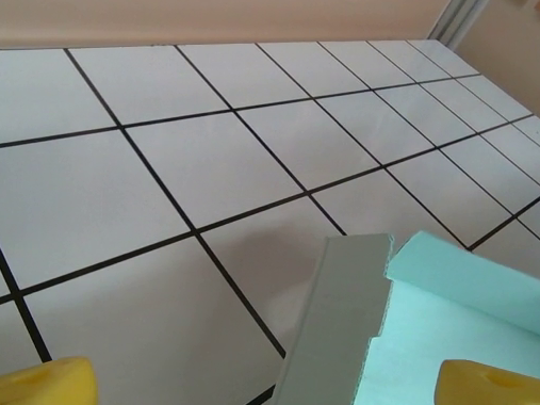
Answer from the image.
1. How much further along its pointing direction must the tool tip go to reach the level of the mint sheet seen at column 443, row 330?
Approx. 0.096 metres.
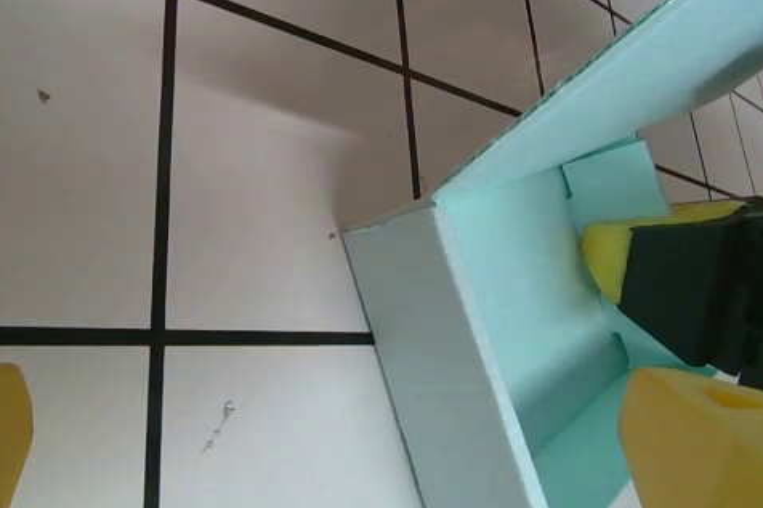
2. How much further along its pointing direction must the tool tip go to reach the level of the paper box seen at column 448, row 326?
Approx. 0.069 metres.
